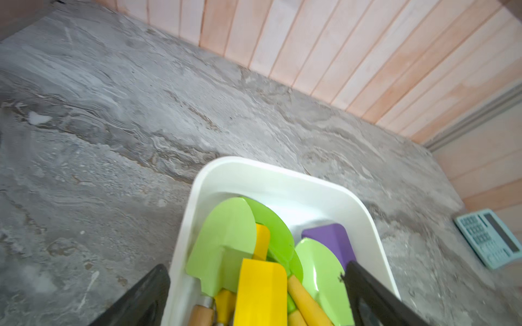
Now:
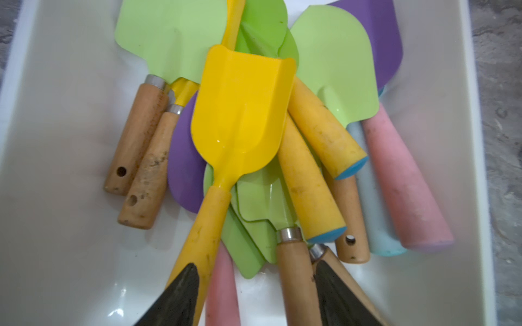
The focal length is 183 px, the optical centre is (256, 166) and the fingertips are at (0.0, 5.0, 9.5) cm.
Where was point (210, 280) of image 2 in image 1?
out of view
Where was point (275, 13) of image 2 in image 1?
[286, 239]
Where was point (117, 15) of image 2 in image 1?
[190, 251]
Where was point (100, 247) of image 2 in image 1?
out of view
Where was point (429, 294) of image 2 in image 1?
out of view
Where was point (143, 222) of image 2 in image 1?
out of view
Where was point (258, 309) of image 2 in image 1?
out of view
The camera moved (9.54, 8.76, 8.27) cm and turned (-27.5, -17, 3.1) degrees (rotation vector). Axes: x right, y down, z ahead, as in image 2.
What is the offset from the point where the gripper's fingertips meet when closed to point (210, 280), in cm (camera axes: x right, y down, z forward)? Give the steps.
Match in image 1: out of view, so can't triangulate
Depth by eye ≈ 9.6 cm
Right of the camera ≈ -2.4 cm
Down from the camera ≈ 5.6 cm
Offset = (right, down, depth) - fingertips = (-2.4, 5.6, 9.6) - (0.0, 5.0, 9.5) = (-2.4, 0.6, 0.1) cm
Would the fingertips close on that exact spot? maybe
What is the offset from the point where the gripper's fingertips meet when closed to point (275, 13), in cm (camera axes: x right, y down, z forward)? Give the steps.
Match in image 1: (286, 239)
Lens distortion: small, but non-square pixels can throw off triangulation
Depth by eye ≈ 14.8 cm
Right of the camera ≈ 1.5 cm
Down from the camera ≈ -11.7 cm
Offset = (right, down, depth) - fingertips = (1.5, -11.7, 14.8) - (0.0, 5.0, 9.5) = (1.5, -16.7, 5.3) cm
Would the fingertips close on that exact spot? no
